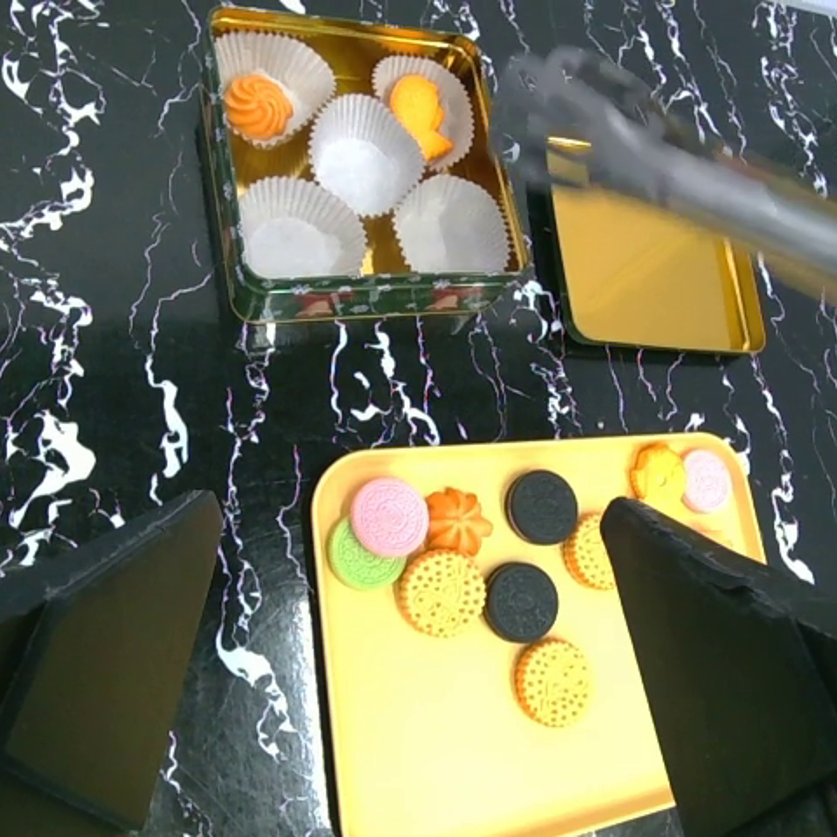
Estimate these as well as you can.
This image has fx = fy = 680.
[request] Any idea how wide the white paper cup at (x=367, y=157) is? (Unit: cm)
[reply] 6.8 centimeters
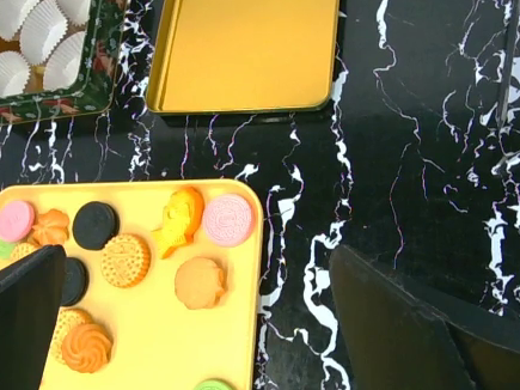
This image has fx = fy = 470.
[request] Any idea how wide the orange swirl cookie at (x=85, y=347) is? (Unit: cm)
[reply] 4.3 centimeters
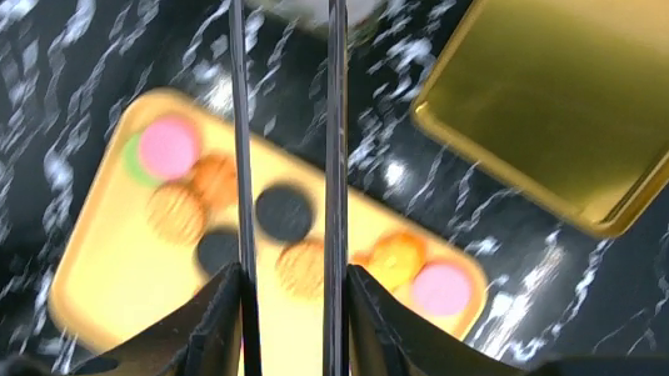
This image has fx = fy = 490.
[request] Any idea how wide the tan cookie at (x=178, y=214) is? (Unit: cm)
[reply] 4.9 centimeters
